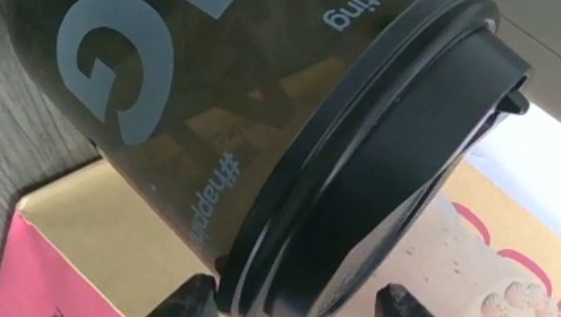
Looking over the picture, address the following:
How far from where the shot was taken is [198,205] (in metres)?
0.128

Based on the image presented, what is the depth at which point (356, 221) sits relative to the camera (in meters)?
0.115

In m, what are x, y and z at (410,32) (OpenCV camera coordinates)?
(0.022, -0.021, 0.115)

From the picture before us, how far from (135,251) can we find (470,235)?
15.3 centimetres

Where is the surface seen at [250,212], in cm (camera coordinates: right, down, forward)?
(-0.5, 0.9, 11.7)

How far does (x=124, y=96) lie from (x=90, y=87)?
0.036 feet

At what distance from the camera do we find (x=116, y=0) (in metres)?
0.136

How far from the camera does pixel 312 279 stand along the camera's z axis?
0.120 m

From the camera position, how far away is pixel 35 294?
23.5 cm

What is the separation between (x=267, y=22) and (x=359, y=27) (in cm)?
1.6

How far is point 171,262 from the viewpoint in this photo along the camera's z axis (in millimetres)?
227

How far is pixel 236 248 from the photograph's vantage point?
4.71 inches

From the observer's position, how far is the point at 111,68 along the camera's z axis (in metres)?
0.137

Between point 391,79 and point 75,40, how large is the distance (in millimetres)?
68

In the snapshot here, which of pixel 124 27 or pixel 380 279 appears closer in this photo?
pixel 124 27

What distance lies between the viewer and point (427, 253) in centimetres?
28.1

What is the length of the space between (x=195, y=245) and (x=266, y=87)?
3.7cm

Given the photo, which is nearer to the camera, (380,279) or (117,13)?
(117,13)

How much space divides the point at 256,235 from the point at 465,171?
0.242 meters

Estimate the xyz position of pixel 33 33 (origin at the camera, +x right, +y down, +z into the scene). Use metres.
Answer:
(-0.054, -0.027, 0.153)

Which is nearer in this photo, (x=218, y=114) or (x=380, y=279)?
(x=218, y=114)
